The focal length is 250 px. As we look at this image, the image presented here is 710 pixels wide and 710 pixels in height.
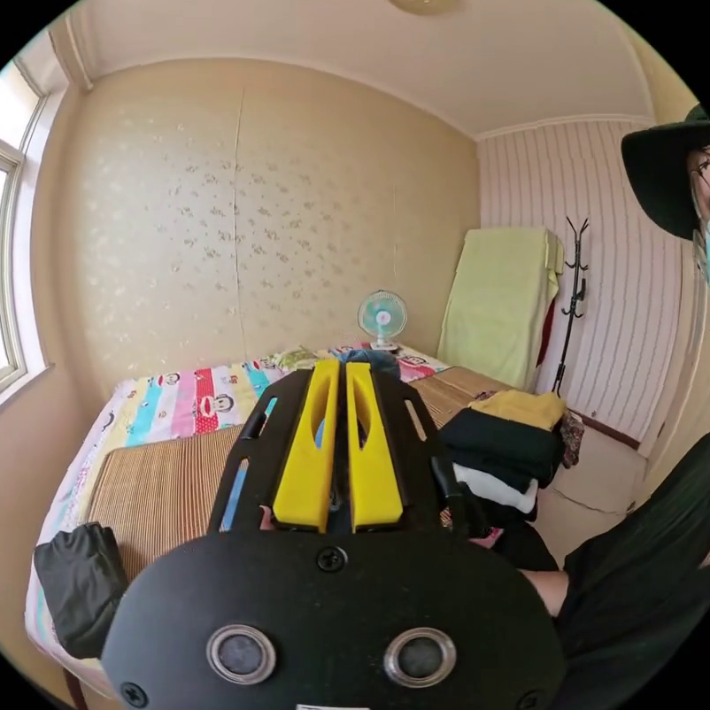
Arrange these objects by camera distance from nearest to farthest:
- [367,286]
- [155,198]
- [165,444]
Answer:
[165,444], [155,198], [367,286]

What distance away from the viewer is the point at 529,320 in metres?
2.134

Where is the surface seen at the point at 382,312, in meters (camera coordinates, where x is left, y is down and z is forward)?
(-0.237, -0.363, 2.091)

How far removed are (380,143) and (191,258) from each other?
6.333 ft

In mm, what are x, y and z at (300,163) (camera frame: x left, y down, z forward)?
(410, -1514, 1607)

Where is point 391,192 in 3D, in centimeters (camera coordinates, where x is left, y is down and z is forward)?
(-35.0, -149.8, 202.4)

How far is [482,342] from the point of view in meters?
2.506

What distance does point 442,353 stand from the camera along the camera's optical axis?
110.83 inches

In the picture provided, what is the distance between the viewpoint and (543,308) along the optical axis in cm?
219.3

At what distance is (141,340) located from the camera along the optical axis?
1324 millimetres

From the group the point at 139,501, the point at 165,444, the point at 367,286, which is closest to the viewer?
the point at 139,501

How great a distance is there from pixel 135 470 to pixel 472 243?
3.326 m

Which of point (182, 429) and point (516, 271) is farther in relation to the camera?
point (516, 271)

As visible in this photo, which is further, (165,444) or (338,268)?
(338,268)

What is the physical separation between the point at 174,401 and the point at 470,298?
2.817 meters

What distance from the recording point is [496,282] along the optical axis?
2.354 meters

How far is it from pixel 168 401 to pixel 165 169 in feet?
5.298

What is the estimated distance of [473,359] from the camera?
2.599m

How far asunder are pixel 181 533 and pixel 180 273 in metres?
1.576

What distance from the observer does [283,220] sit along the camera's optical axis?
1.672 metres

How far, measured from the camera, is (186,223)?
1347 millimetres

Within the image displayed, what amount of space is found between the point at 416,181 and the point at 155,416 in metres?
2.825

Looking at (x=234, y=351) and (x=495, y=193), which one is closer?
(x=234, y=351)
